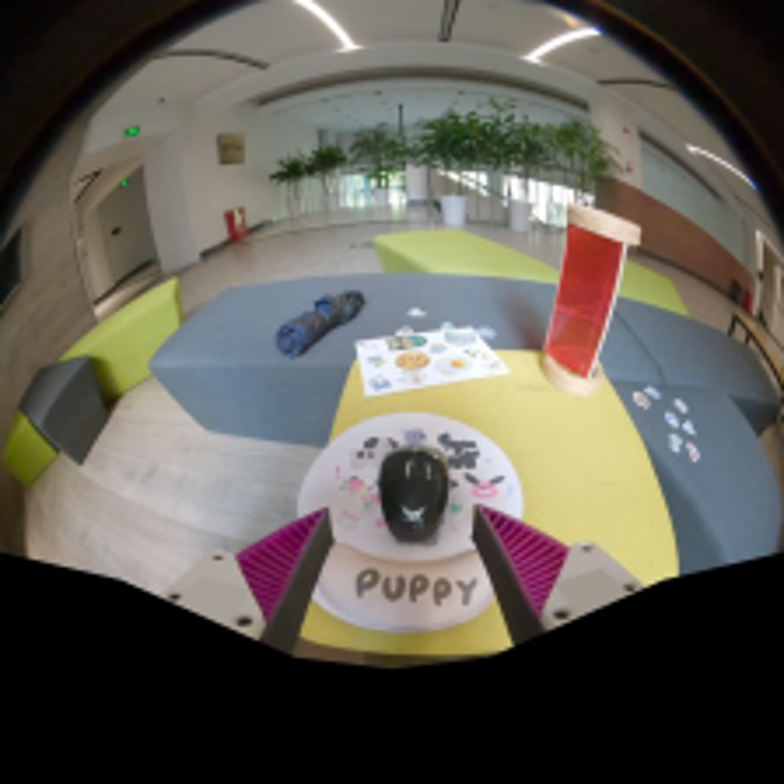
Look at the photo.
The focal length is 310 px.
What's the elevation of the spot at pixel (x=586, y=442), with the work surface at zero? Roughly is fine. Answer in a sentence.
The spot at pixel (x=586, y=442) is 0 inches above the work surface.
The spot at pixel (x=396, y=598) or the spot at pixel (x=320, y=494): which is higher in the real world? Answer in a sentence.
Of the spot at pixel (x=396, y=598) and the spot at pixel (x=320, y=494), the spot at pixel (x=396, y=598) is higher.
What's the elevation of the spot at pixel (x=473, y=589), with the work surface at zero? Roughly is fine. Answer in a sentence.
Measured up from the work surface, the spot at pixel (x=473, y=589) is at 1 inch.
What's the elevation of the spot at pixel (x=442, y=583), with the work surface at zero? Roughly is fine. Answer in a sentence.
Relative to the work surface, the height of the spot at pixel (x=442, y=583) is 1 inch.
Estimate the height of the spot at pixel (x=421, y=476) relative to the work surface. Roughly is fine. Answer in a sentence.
Measured up from the work surface, the spot at pixel (x=421, y=476) is at 2 inches.
